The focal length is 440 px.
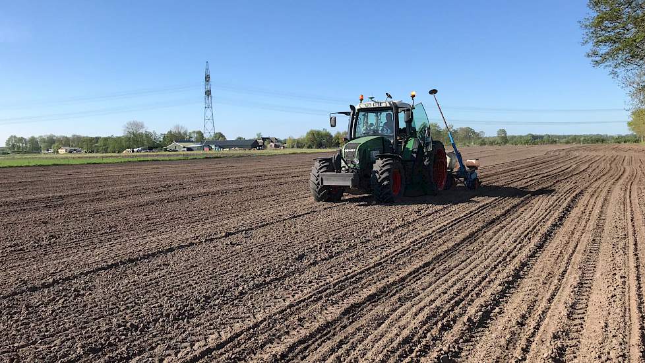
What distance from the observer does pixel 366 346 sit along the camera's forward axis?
3.18 metres

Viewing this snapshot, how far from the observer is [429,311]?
12.3ft

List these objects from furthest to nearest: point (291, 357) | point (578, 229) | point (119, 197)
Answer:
point (119, 197), point (578, 229), point (291, 357)

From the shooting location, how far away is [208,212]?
8805mm

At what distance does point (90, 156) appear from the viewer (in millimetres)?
47781

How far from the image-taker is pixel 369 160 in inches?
370

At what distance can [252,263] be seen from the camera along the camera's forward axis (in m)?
5.16

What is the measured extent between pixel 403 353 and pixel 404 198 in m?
7.25

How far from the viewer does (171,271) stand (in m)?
4.89

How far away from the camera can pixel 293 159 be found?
3441 centimetres

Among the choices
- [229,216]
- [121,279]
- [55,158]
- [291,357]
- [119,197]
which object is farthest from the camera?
[55,158]

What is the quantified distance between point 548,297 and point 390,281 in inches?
57.4

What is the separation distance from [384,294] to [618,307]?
200 cm

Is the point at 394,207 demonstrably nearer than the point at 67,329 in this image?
No

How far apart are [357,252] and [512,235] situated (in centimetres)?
250

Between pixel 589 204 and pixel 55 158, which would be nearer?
pixel 589 204

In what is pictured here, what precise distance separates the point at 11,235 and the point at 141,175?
446 inches

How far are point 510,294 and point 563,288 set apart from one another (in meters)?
0.58

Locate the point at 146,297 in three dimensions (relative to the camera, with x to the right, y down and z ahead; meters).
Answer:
(-1.66, 1.09, 4.15)

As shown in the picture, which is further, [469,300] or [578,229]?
[578,229]

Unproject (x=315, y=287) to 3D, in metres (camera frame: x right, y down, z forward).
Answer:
(-0.07, 1.05, 4.38)

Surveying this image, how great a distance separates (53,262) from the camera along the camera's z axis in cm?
528

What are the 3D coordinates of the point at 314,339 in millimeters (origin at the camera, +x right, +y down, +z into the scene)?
(-57, 1182, 3303)
